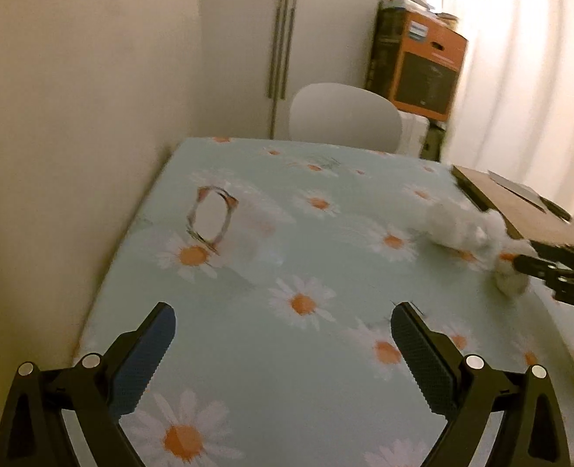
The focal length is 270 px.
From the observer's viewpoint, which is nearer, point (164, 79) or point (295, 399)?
point (295, 399)

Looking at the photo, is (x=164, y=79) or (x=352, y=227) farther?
(x=164, y=79)

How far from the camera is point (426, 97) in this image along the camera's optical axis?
3.730 ft

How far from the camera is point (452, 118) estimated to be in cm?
120.9

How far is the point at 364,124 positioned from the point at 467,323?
79.5 cm

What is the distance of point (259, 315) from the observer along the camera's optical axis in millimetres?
192

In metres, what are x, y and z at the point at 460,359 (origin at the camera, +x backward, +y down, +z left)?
(-0.066, 0.040, -0.055)

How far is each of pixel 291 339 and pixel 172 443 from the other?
10.9 cm

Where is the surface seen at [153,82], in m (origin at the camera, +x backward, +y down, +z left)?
(-0.319, -0.225, 0.198)

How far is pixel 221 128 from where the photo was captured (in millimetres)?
1344

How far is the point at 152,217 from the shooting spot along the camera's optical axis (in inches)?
10.30

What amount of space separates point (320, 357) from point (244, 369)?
0.171 ft

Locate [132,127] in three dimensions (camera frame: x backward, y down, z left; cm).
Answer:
(-26.7, -12.7, 18.5)

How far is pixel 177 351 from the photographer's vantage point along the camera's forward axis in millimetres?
157

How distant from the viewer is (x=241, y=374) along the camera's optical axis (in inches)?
6.06

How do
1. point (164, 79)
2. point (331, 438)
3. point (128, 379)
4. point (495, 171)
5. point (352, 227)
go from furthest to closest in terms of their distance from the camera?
point (495, 171)
point (164, 79)
point (352, 227)
point (331, 438)
point (128, 379)

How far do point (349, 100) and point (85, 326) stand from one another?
0.92 m

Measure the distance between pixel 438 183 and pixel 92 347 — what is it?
0.53m

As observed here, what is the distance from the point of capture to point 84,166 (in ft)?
0.57

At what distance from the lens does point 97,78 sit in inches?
6.59

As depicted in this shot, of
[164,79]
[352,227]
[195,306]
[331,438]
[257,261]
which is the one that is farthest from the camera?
[164,79]

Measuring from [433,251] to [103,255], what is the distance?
1.137 feet

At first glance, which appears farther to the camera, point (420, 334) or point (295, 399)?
point (295, 399)
